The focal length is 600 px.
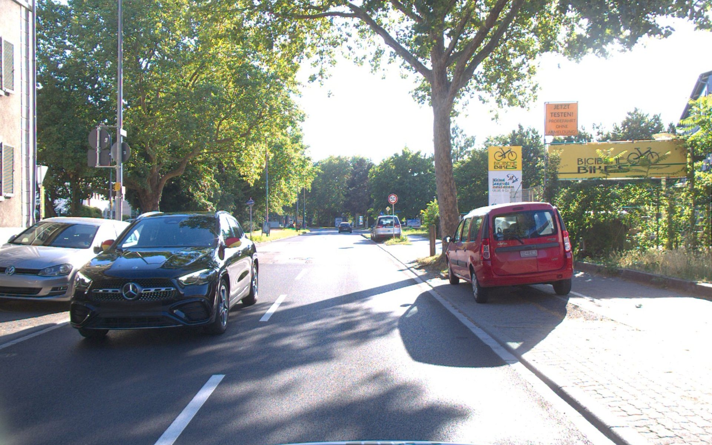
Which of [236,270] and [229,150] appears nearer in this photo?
[236,270]

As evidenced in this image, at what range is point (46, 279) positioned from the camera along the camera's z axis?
9658 mm

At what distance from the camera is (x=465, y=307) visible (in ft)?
32.7

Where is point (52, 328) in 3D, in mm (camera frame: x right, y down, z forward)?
(-4436, 1494, 8598)

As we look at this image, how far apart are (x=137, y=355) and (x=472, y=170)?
64689 mm

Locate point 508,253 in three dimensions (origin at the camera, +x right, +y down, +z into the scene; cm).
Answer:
(248, 56, 1008)

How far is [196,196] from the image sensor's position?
5348 cm

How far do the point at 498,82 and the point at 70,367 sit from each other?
54.8ft

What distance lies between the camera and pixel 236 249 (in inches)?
351

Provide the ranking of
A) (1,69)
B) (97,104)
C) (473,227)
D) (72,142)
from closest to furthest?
(473,227) < (1,69) < (72,142) < (97,104)

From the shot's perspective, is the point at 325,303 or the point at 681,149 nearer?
the point at 325,303

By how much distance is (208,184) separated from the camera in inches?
2036

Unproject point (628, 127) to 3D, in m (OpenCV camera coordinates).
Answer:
(27.98, -9.16, 62.94)

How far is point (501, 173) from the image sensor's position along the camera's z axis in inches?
1267

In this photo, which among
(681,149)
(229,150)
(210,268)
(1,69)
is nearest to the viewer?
(210,268)

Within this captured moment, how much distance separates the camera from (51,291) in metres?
9.68

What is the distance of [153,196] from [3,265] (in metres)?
37.2

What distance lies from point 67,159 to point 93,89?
6420 mm

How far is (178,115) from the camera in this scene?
37241 mm

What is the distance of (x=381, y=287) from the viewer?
1282 cm

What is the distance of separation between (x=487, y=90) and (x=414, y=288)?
12084 mm

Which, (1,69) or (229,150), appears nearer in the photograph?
(1,69)

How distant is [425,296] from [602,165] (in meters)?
9.86
